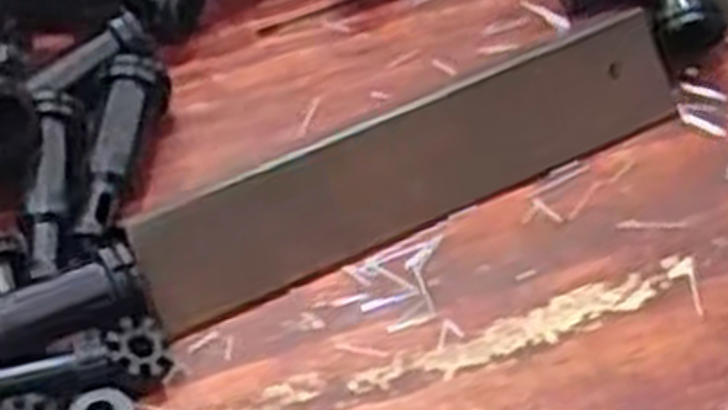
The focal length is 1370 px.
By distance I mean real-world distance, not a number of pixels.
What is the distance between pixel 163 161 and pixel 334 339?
9.1 cm

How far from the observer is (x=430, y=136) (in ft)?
1.394

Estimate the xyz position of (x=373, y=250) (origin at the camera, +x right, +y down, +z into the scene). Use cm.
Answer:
(0.3, 1.4, 41.5)

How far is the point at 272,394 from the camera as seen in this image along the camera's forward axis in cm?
38.7

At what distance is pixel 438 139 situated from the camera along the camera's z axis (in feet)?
1.394

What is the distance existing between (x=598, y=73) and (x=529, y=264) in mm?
71

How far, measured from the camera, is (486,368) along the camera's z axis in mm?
388

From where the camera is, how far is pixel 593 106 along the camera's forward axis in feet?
1.423

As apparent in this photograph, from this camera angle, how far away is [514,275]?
40.7cm

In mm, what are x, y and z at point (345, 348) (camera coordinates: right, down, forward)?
(-5, 41, 395)

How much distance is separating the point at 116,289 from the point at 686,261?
16.5 cm

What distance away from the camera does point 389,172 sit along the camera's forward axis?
0.420 meters

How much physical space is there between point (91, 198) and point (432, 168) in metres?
0.105

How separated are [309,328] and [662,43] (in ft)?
0.491

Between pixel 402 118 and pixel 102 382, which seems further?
pixel 402 118

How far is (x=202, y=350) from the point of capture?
397mm

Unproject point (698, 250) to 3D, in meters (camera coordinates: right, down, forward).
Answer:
(0.100, 0.014, 0.407)

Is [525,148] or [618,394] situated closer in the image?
[618,394]

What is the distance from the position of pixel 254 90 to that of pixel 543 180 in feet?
0.342

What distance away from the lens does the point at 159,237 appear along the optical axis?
1.330 ft

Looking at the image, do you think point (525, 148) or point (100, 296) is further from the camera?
point (525, 148)
